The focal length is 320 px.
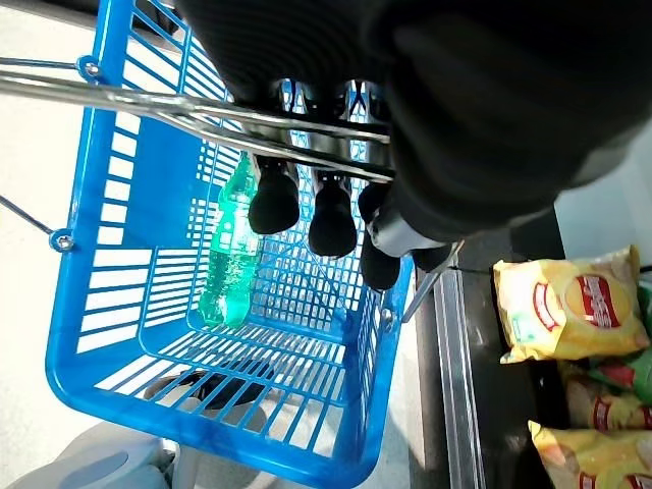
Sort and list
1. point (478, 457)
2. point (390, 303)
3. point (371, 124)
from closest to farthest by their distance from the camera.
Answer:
point (371, 124) < point (390, 303) < point (478, 457)

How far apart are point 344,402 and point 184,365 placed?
0.533 ft

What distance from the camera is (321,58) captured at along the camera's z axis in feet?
0.222

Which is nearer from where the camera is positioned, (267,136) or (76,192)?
(267,136)

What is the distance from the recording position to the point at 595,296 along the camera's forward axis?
44.4 cm

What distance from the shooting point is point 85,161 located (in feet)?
0.702

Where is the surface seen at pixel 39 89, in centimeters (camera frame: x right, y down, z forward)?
(-8.8, -5.2, 9.5)

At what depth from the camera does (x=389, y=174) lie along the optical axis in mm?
111

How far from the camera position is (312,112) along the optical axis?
105 millimetres

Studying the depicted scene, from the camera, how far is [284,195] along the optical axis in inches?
4.91

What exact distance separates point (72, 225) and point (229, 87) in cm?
20.0

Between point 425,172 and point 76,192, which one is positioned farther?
point 76,192

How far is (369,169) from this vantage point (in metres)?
0.110

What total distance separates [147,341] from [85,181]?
16.8 centimetres

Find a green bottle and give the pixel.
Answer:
(229,251)

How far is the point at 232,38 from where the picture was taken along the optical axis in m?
0.065

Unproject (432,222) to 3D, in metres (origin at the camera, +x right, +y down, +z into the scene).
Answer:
(0.025, -0.010, 0.080)
